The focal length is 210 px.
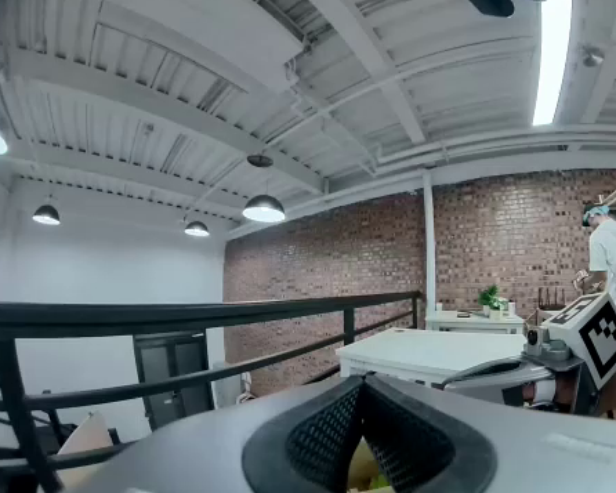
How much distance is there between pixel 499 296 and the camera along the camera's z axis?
1746mm

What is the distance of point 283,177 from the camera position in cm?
337.6

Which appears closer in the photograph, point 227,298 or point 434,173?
point 434,173

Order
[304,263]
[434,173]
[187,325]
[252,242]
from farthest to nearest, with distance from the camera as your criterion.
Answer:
[252,242] > [304,263] > [434,173] > [187,325]

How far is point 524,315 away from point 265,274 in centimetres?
473.6

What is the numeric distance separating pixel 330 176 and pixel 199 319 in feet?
11.859

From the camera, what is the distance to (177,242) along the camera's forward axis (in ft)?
17.946

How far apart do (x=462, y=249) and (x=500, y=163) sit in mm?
1278

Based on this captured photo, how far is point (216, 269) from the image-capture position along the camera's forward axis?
6170 mm

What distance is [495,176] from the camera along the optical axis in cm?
198.8

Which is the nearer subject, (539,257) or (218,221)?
(539,257)

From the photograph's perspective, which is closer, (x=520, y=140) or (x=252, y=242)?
(x=520, y=140)

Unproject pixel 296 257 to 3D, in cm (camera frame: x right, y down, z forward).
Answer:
(-23.5, 21.4, 416.6)

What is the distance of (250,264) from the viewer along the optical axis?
528.0 centimetres

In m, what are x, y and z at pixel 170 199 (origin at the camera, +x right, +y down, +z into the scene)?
(-3.397, -1.212, 4.962)

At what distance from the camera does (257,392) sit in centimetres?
452.5

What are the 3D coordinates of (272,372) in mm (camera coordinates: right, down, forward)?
(-894, 2753, 4200)

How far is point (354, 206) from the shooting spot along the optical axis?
342.9 centimetres

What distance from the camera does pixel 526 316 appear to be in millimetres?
1456

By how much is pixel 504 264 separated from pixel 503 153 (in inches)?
58.67

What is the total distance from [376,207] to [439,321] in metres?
2.054

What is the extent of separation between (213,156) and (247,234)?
8.274 ft

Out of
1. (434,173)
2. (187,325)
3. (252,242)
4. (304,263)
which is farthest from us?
(252,242)
